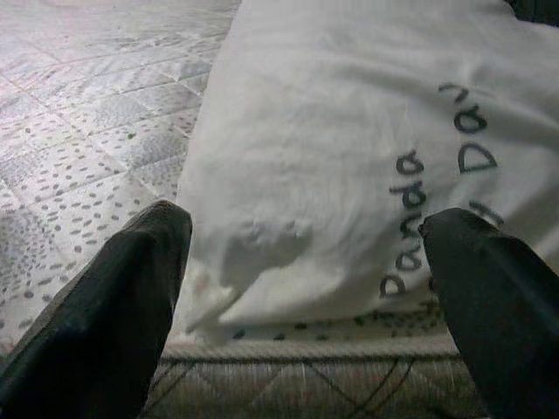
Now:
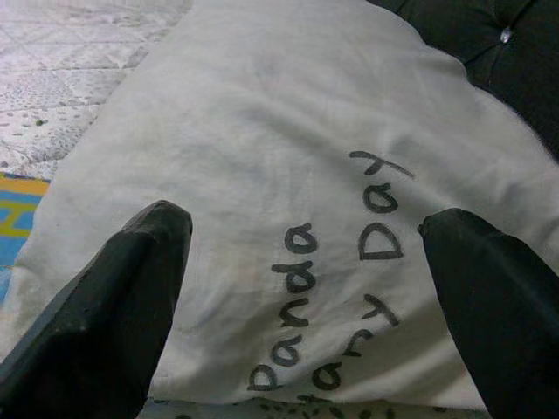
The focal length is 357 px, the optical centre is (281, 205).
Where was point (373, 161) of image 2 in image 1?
[459, 91]
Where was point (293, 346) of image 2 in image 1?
[414, 254]
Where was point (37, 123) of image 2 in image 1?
[128, 136]
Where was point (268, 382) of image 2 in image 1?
[396, 289]
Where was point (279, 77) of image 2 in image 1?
[358, 42]
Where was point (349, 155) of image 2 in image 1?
[439, 89]
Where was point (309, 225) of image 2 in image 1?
[414, 152]
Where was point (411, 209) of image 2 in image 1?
[499, 125]
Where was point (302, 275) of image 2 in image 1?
[415, 193]
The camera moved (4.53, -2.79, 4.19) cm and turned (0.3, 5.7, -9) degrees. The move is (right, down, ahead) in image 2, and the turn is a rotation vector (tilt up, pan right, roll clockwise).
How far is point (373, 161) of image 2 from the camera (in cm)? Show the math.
Match in image 1: (459, 91)
Lens distortion: small
With the camera's turn undone = (459, 91) rotated by (-0.3, -5.7, 9) degrees = (431, 123)
Shift in x = 431 - 373 = 58 px
Pixels from centre = 431 - 281 = 150 px
Depth = (focal length * move right - pixels from centre * move ahead) / shift = (357 * 4.53 - 150 * 4.19) / 58 = (1617.21 - 628.5) / 58 = 988.71 / 58 = 17.0 cm
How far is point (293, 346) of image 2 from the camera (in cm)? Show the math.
Match in image 1: (414, 254)
Lens distortion: small
With the camera's turn undone = (414, 254) rotated by (-0.3, -5.7, 9) degrees = (366, 271)
Shift in y = 271 - 346 = -75 px
Pixels from centre = 271 - 205 = 66 px
Depth = (focal length * move down - pixels from centre * move ahead) / shift = (357 * (-2.79) - 66 * 4.19) / (-75) = (-996.03 - 276.54) / (-75) = -1272.57 / (-75) = 17.0 cm
